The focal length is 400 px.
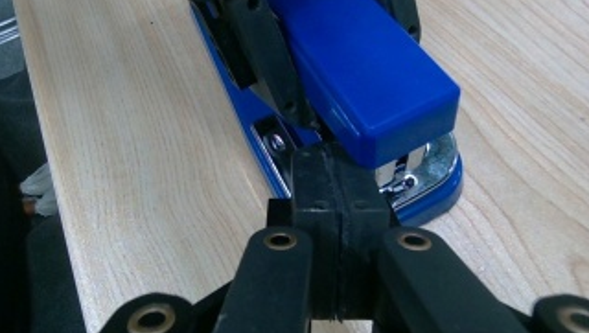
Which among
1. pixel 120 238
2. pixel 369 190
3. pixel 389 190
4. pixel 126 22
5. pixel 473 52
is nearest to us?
pixel 369 190

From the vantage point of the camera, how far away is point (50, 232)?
211 mm

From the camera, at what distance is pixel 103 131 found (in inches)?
6.01

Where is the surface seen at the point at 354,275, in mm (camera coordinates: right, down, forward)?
(10, 18, 66)

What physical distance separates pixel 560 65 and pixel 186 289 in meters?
0.153

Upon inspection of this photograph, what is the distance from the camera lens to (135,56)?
0.170m

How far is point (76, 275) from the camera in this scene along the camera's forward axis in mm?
126

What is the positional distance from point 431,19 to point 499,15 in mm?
27

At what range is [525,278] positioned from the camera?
114 mm

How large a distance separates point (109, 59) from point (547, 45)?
179 mm

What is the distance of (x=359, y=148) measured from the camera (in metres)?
0.074

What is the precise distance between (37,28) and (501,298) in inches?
8.63

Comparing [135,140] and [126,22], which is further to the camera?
[126,22]

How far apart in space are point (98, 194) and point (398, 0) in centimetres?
11.5

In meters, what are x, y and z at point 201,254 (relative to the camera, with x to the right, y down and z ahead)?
(-0.029, 0.028, 0.126)

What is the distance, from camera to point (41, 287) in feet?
0.635

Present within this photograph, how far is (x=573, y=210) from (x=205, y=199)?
11.5 centimetres

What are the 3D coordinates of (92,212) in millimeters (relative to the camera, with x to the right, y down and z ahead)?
(-69, 16, 136)

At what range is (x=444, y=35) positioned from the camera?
0.521 ft

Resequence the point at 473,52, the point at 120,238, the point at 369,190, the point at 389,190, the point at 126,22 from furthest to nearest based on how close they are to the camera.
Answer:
the point at 126,22
the point at 473,52
the point at 120,238
the point at 389,190
the point at 369,190

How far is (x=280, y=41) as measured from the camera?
0.303ft

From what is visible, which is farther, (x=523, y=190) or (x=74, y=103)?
(x=74, y=103)

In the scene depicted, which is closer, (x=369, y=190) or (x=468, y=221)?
(x=369, y=190)
